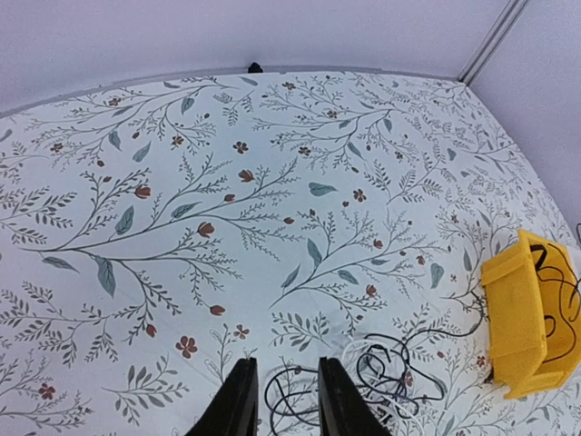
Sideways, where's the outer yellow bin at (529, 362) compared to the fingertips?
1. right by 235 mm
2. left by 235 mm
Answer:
1
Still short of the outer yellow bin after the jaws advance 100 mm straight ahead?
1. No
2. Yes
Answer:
1
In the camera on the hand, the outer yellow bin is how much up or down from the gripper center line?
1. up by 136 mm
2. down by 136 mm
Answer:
2
